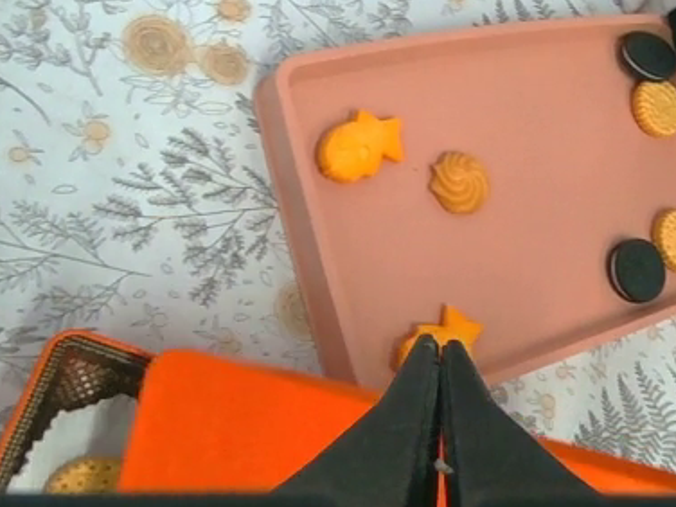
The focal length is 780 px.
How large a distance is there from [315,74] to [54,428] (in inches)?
9.76

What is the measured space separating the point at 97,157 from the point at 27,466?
16.9 centimetres

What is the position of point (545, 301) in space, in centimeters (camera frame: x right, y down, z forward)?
(14.2, 3.3, 51.0)

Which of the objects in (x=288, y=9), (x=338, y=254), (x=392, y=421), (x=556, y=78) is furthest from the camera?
(x=556, y=78)

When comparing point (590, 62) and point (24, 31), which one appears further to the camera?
point (590, 62)

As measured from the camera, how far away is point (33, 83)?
0.46m

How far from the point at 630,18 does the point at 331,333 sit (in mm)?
337

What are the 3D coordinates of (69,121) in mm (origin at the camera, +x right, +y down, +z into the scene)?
(-148, -74, 460)

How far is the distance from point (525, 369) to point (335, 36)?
25.3 cm

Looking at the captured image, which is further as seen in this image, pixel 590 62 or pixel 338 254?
pixel 590 62

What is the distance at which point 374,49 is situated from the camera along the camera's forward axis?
484 mm

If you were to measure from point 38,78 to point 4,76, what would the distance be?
0.02m

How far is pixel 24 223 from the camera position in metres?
0.44

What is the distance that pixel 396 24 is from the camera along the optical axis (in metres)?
0.54

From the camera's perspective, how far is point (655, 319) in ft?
1.69

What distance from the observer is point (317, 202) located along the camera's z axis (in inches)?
17.77

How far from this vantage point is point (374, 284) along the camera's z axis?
0.47 metres

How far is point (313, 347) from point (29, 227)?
0.553 ft

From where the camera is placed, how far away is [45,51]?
465mm

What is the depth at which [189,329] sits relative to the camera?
45.5 cm

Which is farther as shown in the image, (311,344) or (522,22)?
(522,22)

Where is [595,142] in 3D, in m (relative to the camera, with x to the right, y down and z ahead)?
(0.192, -0.082, 0.552)

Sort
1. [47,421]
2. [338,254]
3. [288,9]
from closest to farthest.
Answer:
[47,421] → [338,254] → [288,9]
